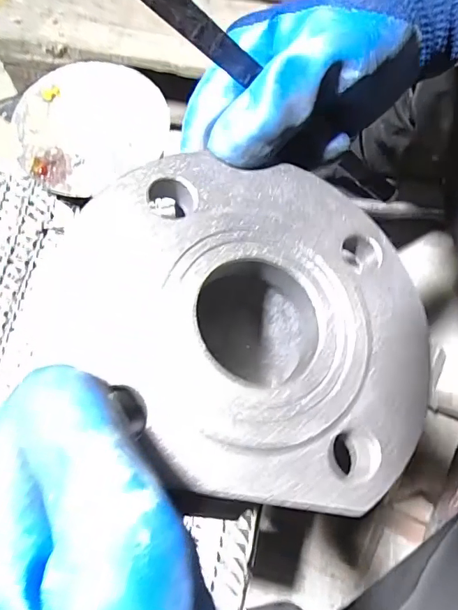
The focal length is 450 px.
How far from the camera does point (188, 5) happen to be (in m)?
0.160

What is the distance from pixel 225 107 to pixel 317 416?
13.9 centimetres

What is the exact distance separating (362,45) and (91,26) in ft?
1.913

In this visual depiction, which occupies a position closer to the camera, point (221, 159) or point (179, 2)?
point (179, 2)

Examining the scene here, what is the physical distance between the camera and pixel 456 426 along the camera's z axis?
626 millimetres

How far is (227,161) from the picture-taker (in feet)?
0.653

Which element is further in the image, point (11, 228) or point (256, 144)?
point (11, 228)

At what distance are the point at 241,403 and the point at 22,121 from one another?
454 mm

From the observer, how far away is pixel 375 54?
0.610ft

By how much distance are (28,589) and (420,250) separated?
2.453 feet

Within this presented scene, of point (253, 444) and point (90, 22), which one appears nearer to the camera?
point (253, 444)

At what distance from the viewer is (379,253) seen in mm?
207

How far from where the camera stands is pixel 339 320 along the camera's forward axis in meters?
0.188

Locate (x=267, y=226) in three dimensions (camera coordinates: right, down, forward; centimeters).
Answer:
(1.6, -3.4, 19.4)

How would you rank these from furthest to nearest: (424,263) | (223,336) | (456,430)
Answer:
(424,263), (456,430), (223,336)

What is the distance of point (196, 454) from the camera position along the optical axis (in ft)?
0.511

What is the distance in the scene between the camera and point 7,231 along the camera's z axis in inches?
19.65

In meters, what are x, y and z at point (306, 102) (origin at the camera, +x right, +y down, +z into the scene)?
(0.032, -0.084, 0.189)

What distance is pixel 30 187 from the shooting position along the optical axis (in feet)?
1.663

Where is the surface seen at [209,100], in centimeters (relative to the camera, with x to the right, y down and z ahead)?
(-0.9, -9.3, 20.6)

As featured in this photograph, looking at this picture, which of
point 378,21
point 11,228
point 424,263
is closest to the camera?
point 378,21

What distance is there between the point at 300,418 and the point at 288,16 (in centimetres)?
16.2
